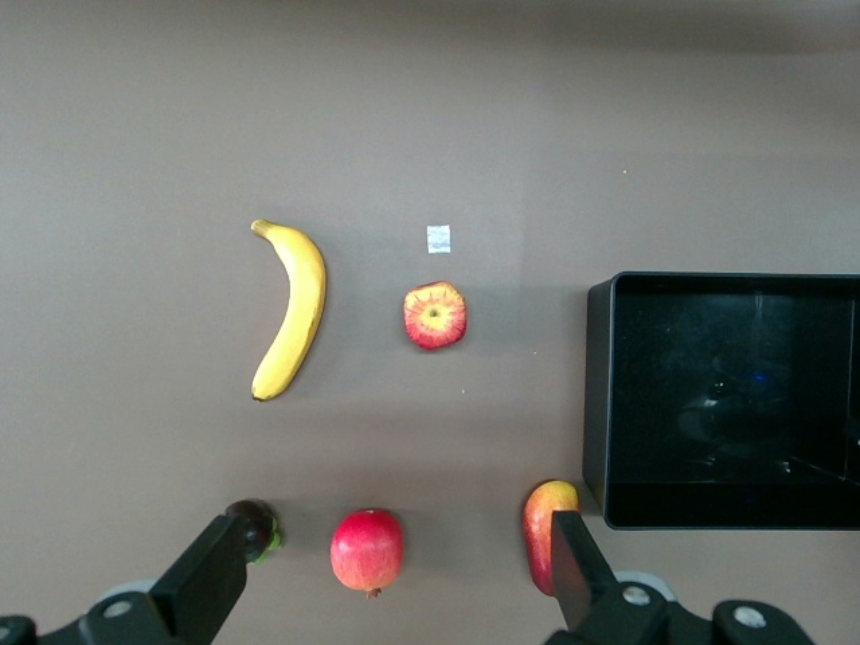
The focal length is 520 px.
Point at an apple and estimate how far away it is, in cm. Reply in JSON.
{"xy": [434, 308], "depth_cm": 51.0}
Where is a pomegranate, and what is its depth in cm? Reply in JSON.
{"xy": [368, 536], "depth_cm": 51.9}
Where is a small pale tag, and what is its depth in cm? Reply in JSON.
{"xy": [437, 234], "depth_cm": 56.6}
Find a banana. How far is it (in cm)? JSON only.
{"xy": [300, 255], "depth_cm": 53.6}
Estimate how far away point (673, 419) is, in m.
0.578
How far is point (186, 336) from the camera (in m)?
0.567
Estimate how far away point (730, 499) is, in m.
0.533
